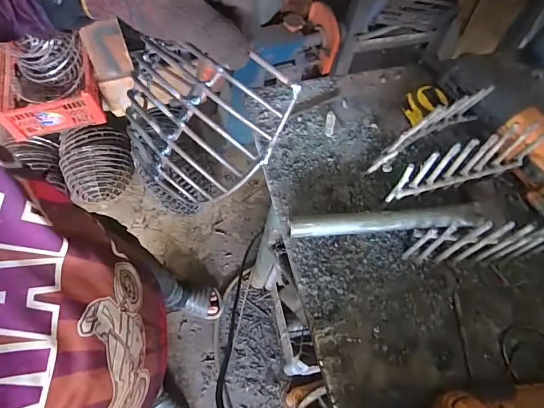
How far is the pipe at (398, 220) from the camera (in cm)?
42.7
